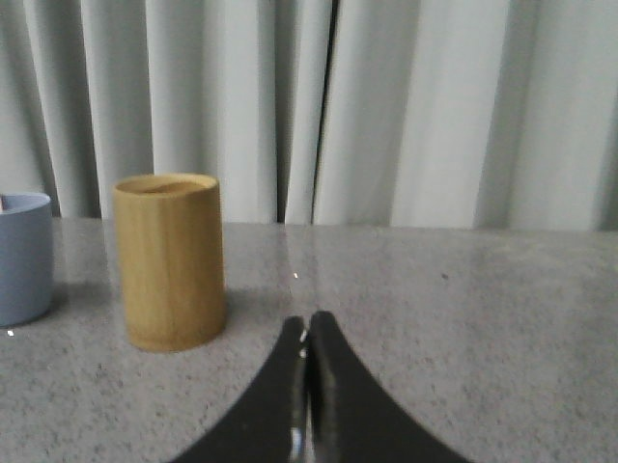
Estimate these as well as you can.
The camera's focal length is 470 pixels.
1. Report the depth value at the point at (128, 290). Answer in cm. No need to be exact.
36 cm
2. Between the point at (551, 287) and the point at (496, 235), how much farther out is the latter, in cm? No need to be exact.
16 cm
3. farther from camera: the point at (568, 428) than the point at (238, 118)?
No
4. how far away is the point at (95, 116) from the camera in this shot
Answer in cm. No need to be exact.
70 cm
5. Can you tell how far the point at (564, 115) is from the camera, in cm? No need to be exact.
66 cm
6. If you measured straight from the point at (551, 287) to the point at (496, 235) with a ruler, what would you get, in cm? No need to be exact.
17 cm
